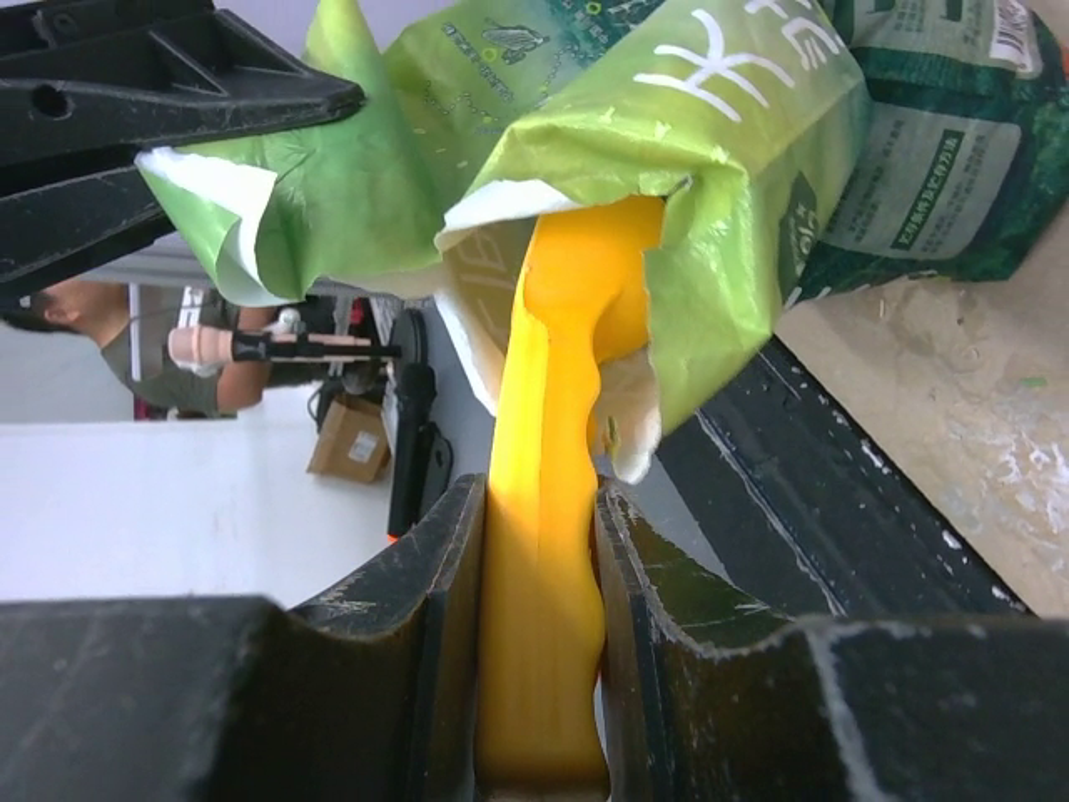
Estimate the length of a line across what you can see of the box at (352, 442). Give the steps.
True size ≈ 32.9 cm
Edge pixels: (344, 477), (363, 401)
Size in pixels = √((363 − 344)² + (477 − 401)²) = 78 px
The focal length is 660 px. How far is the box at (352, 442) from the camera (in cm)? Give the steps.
Distance from the camera = focal length × true size ÷ size in pixels = 660 × 32.9 ÷ 78 = 278.4 cm
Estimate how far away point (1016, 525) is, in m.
0.23
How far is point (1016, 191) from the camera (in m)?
0.21
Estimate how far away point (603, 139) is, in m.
0.13
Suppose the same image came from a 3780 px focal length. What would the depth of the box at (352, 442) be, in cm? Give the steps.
Distance from the camera = focal length × true size ÷ size in pixels = 3780 × 32.9 ÷ 78 = 1594.4 cm
